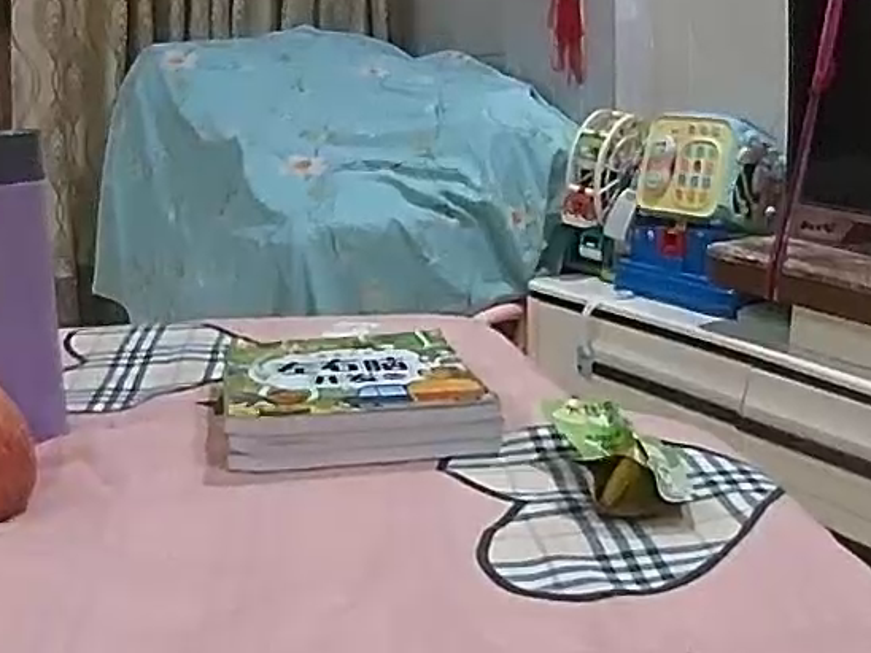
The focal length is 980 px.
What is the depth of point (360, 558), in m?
0.45
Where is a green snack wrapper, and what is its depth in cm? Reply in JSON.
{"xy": [638, 474], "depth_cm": 46.8}
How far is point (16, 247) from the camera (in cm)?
55.5
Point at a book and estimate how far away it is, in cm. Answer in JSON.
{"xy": [302, 402], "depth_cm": 57.0}
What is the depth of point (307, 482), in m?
0.53
